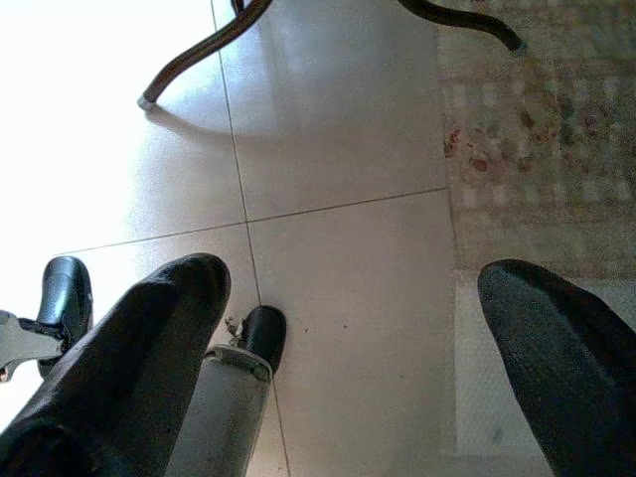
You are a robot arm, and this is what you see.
point (x=565, y=232) camera range (inches)	26.1
depth of point (x=459, y=343) (inches)	25.5
point (x=473, y=239) distance from viewpoint (inches)	25.8
sensor-to-point (x=460, y=372) distance (inches)	25.5
distance camera to point (x=337, y=238) (inches)	25.3
Euclidean distance point (x=426, y=304) to point (x=473, y=239) (inches)	5.2
Euclidean distance point (x=460, y=372) to point (x=123, y=98) (inches)	27.5
point (x=123, y=98) range from camera (inches)	24.9
